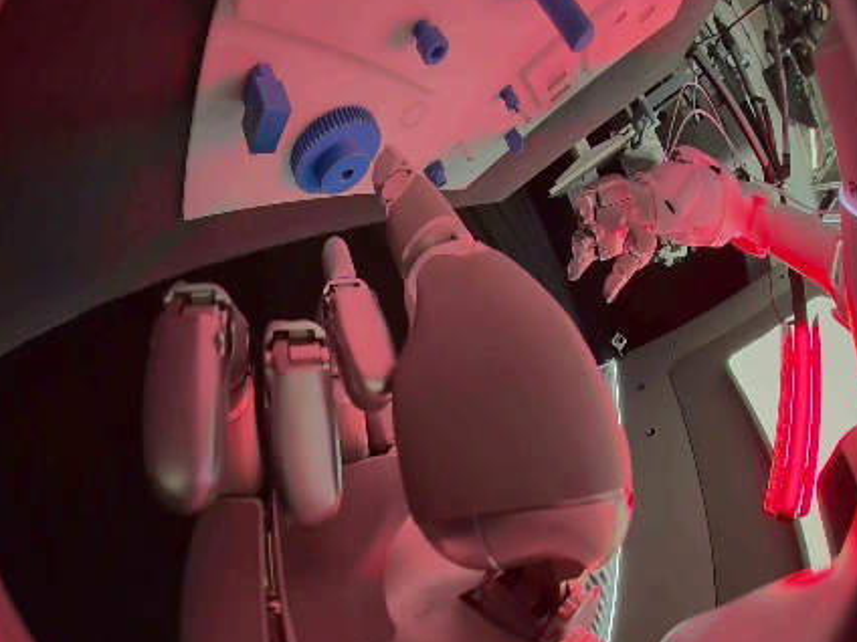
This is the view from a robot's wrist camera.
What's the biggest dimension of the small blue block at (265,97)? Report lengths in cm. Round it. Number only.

3

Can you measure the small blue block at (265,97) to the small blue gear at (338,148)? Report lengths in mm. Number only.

64

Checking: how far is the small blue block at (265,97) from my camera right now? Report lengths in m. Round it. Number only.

0.08

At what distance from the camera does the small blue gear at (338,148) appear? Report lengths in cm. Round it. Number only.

14

